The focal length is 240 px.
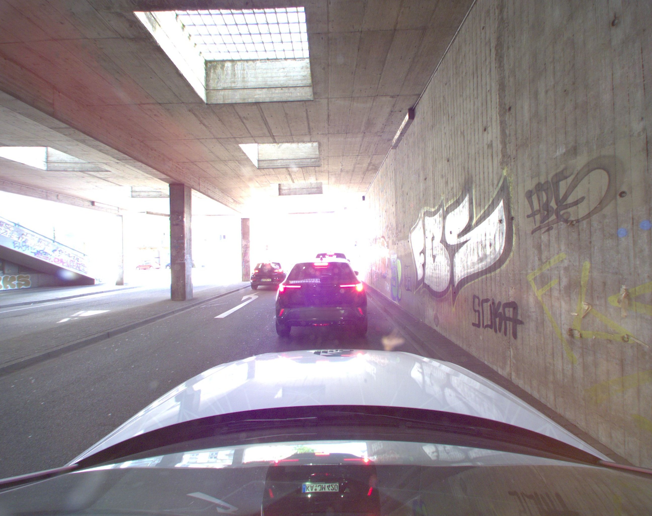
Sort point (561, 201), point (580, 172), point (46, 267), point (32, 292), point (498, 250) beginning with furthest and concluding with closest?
point (46, 267), point (32, 292), point (498, 250), point (561, 201), point (580, 172)

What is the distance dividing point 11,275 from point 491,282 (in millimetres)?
21339

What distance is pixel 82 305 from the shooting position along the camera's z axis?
876 cm

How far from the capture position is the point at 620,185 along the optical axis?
1.73 metres

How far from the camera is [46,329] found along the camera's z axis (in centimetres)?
516

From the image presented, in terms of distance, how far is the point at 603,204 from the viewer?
183 cm

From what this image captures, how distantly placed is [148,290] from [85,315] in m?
7.23

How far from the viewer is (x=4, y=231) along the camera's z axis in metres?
11.2

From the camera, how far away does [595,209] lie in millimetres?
1879

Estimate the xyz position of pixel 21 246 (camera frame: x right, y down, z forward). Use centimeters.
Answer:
(-1505, -49, 1186)

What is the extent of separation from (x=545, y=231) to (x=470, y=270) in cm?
132

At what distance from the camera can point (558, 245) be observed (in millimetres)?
2194

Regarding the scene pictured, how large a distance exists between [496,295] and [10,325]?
414 inches

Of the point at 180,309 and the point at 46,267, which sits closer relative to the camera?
the point at 180,309

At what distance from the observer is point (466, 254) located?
3.61 metres

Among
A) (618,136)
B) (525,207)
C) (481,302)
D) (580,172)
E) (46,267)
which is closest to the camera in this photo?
(618,136)

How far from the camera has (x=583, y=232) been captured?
6.46 ft

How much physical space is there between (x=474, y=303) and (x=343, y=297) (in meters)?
2.05

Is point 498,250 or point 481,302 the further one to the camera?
point 481,302

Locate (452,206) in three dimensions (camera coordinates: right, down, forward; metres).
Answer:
(2.02, -0.81, 4.04)

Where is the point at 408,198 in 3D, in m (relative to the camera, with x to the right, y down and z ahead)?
(1.98, -1.47, 6.24)

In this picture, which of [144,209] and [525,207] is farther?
[144,209]

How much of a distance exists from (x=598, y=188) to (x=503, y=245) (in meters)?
1.05
